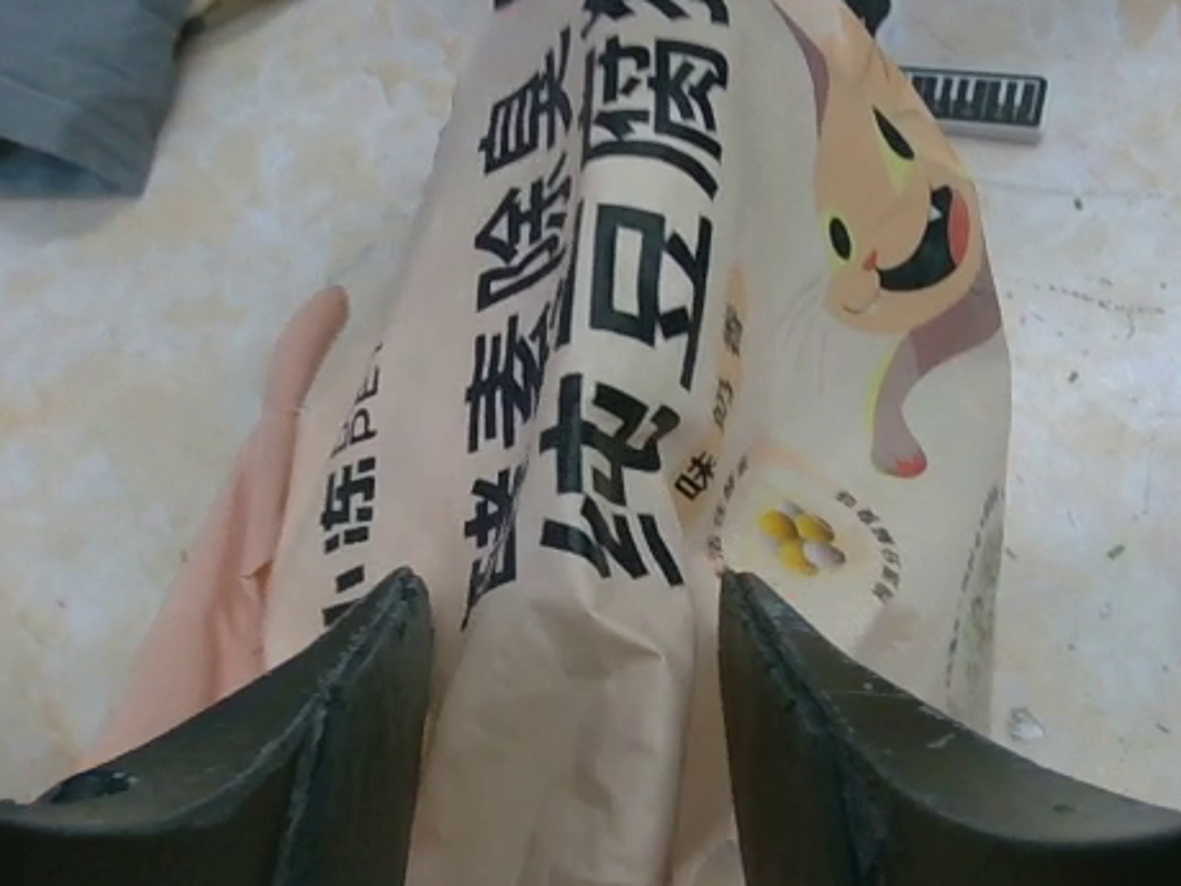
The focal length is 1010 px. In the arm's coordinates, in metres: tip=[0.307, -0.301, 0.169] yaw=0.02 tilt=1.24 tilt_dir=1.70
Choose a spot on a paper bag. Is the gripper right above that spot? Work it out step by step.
Paper bag: at (689, 340)
Going straight down, the gripper lands at: (579, 600)
Error right in the picture: about 0.022 m
Error up in the picture: about 0.033 m
Picture right, in the arm's axes = (cos(yaw), sin(yaw)) = (cos(0.02), sin(0.02)) = (1.000, 0.020)
Picture up, in the arm's axes = (-sin(yaw), cos(yaw)) = (-0.020, 1.000)
Move = error right * picture right + error up * picture up = 0.022 * (1.000, 0.020) + 0.033 * (-0.020, 1.000) = (0.021, 0.033) m
New position = tip + move = (0.307, -0.301) + (0.021, 0.033) = (0.328, -0.268) m
Length of the move = sqrt(0.021^2 + 0.033^2) = 0.039 m
Lined up (within 0.02 m)? 0.039 >= 0.02, so no
